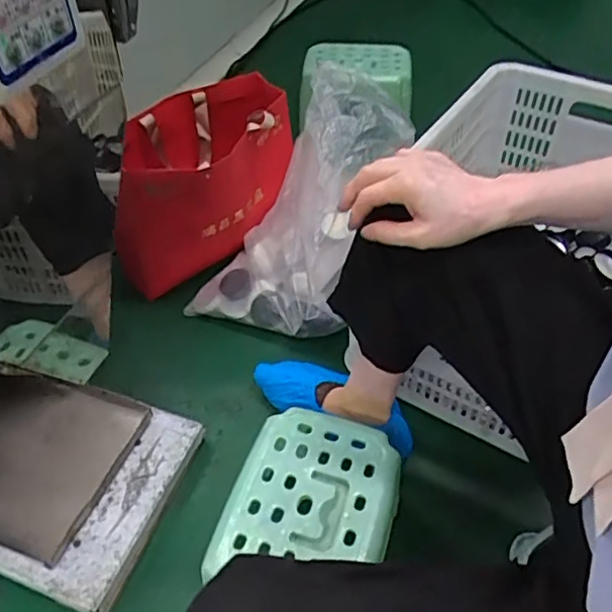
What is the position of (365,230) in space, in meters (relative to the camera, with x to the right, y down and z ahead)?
(0.057, -0.072, 0.583)

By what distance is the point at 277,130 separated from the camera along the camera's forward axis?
1096 millimetres

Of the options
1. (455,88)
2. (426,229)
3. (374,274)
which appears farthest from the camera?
(455,88)

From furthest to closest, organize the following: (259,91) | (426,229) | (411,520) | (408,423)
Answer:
(259,91) → (408,423) → (411,520) → (426,229)

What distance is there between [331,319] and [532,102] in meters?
0.538

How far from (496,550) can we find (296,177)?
68.2 centimetres

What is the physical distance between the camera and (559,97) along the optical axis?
1.048m

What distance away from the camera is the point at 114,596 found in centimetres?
78.2

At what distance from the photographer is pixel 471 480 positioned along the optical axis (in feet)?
2.909

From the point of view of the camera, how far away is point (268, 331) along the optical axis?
1.088 m

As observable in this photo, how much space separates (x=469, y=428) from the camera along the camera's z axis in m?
0.952

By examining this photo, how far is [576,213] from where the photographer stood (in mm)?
535

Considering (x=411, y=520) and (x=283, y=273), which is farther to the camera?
(x=283, y=273)

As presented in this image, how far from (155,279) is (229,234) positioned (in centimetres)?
16.1

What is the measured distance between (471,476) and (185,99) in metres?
0.802

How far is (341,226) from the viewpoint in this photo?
1.030 meters

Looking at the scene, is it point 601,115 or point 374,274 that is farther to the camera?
point 601,115

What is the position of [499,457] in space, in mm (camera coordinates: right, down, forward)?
(291, 229, 913)

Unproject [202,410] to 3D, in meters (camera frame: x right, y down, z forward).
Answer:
(-0.169, 0.171, 0.991)

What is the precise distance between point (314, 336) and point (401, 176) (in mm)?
548

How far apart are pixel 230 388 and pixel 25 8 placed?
2.301 feet

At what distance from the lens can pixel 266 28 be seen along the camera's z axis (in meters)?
1.756

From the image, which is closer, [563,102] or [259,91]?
[563,102]
